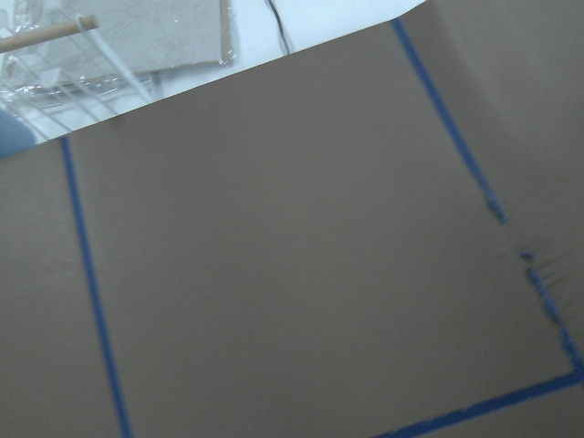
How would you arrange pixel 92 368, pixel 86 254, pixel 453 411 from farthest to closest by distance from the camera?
pixel 86 254 > pixel 92 368 > pixel 453 411

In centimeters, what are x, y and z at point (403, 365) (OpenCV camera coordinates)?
(9.4, 12.1, 35.8)

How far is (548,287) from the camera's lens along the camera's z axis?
13.80 inches

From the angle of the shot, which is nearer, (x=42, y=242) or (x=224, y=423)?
(x=224, y=423)

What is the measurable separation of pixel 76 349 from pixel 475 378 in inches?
14.33

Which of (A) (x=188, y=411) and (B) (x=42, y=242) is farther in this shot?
(B) (x=42, y=242)

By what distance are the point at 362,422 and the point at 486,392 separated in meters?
0.103

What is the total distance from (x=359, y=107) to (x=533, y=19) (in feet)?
0.618

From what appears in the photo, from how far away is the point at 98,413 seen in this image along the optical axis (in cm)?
39.2

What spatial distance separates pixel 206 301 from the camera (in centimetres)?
39.9

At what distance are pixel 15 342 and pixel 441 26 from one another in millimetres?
531

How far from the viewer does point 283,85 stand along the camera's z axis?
438 mm

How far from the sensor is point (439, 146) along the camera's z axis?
395 mm

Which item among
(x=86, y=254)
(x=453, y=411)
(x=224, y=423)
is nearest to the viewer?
(x=453, y=411)

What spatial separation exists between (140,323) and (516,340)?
1.093ft

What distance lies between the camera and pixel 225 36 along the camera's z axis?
0.550 m

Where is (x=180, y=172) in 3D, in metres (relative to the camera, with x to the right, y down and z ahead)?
(-0.115, -0.051, 0.436)

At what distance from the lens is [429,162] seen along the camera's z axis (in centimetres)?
39.4

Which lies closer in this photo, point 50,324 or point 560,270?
point 560,270

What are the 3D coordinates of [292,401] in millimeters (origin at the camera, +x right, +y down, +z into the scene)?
(0, 156, 367)

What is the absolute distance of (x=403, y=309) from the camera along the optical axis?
0.368 m

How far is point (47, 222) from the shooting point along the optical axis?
17.61 inches

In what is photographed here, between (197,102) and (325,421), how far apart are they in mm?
335
